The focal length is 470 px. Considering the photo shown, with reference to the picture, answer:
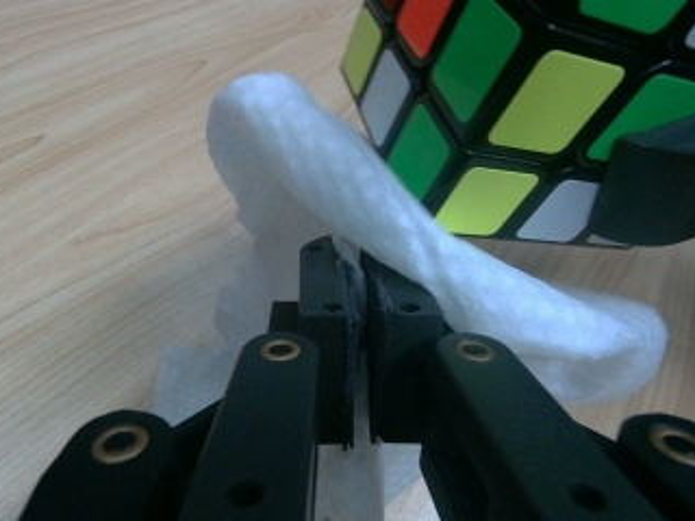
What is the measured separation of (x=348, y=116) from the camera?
25.6cm

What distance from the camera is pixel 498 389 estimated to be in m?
0.064

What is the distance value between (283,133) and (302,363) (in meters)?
0.047

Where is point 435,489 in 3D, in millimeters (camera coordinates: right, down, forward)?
(13, 36, 74)

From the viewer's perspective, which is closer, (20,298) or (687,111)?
(687,111)

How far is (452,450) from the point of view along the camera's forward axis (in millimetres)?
69

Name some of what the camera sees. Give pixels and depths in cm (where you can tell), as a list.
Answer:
- scrambled colour cube (539, 98): 6.7 cm
- white wet wipe (368, 218)

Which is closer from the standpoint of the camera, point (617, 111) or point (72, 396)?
point (617, 111)

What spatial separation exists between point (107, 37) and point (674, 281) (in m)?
0.320

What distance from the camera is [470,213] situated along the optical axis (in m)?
0.084

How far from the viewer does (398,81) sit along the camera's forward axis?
90 mm

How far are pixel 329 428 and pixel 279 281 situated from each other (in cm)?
5.2

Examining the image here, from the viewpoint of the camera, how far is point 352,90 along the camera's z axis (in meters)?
0.094

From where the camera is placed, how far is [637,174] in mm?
78

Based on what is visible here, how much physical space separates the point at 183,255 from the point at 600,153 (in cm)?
14.6

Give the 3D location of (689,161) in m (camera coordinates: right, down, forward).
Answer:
(0.050, -0.014, 0.073)

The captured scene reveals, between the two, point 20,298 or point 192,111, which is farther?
point 192,111

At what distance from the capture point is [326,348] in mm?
79
